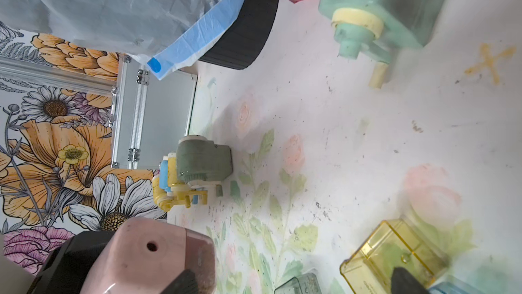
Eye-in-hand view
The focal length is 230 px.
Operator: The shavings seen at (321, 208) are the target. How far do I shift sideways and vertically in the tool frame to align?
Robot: Right by 30 millimeters and down by 79 millimeters.
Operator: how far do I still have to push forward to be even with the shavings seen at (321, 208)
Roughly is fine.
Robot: Approx. 133 millimeters.
